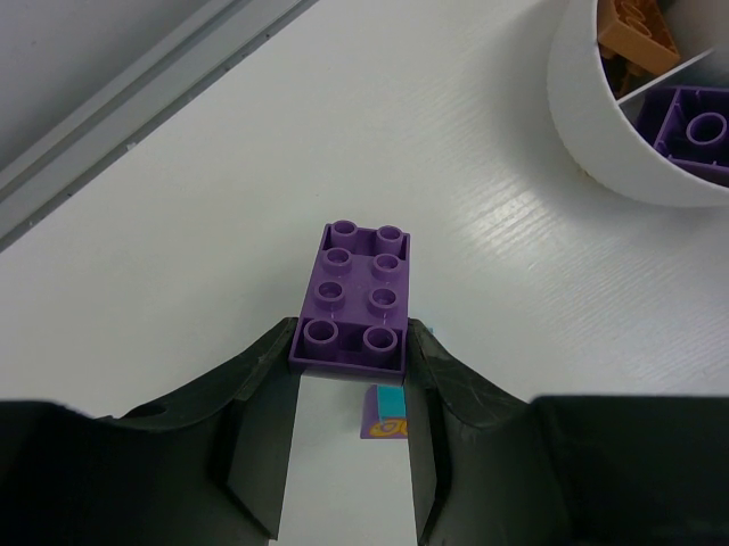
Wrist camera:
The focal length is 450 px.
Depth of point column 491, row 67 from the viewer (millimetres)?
274 millimetres

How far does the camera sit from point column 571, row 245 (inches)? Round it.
11 inches

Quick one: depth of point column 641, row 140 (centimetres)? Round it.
18 centimetres

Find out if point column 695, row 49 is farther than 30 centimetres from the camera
no

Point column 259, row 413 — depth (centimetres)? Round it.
9 centimetres

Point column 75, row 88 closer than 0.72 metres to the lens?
yes

